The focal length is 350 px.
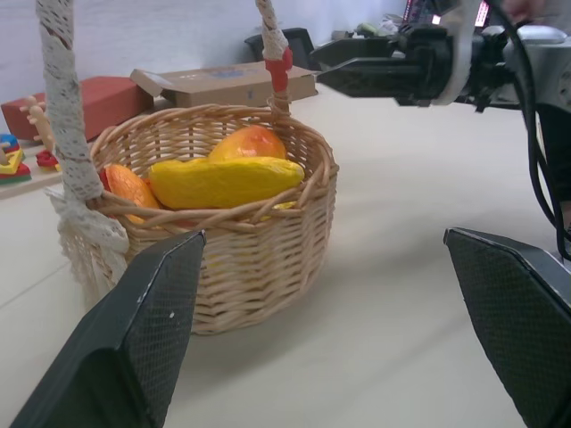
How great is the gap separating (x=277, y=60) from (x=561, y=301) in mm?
241

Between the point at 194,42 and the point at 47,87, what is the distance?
2.544ft

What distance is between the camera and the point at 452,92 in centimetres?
24.9

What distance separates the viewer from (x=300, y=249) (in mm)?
212

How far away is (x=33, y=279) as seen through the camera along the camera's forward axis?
28.5 cm

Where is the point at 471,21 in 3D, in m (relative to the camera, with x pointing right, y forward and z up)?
(0.122, 0.228, 0.128)

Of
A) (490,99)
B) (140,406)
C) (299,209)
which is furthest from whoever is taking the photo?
(490,99)

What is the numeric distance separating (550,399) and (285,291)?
6.60 inches

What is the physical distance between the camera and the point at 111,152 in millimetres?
273

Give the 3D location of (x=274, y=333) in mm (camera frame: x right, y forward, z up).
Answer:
(-8, 241, -82)

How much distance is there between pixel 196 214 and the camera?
180mm

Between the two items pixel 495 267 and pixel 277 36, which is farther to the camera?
pixel 277 36

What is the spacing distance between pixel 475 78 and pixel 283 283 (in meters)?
0.20

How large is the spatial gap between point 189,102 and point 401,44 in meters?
0.42

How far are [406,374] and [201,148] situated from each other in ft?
0.86

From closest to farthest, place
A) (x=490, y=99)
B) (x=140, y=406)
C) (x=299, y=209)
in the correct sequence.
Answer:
(x=140, y=406) → (x=299, y=209) → (x=490, y=99)

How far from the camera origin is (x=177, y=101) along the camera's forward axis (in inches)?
23.59

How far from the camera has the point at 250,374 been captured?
0.21m

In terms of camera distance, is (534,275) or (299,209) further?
(299,209)

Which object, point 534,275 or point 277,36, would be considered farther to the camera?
point 277,36

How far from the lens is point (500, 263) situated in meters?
0.08

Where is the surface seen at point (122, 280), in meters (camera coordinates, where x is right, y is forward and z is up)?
(-0.032, 0.068, -0.013)

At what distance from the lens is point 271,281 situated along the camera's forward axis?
0.21 metres
